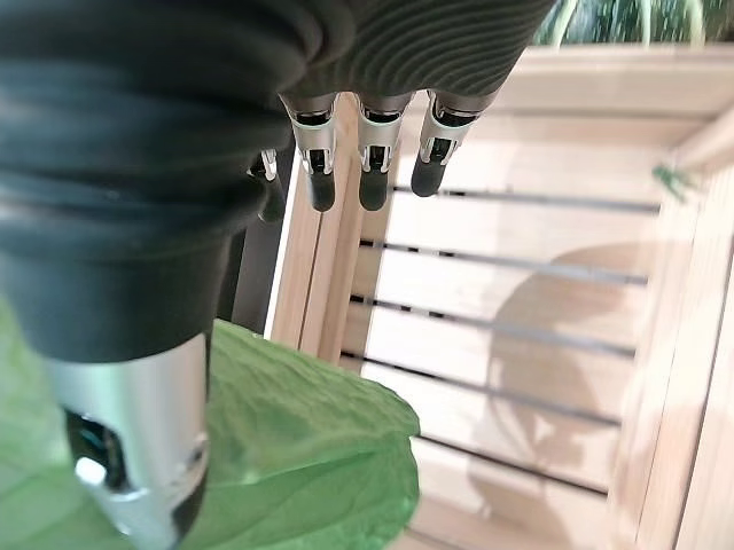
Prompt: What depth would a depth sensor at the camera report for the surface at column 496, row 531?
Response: approximately 38.6 cm

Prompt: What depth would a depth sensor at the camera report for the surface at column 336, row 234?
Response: approximately 41.9 cm

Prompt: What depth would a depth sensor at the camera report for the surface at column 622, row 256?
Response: approximately 40.9 cm

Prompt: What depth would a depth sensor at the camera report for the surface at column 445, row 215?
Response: approximately 47.1 cm

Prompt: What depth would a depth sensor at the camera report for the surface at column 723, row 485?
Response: approximately 28.2 cm

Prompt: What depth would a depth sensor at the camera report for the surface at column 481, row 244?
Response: approximately 45.7 cm

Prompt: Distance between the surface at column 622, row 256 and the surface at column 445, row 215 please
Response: approximately 19.8 cm

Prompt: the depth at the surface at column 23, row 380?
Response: approximately 8.0 cm

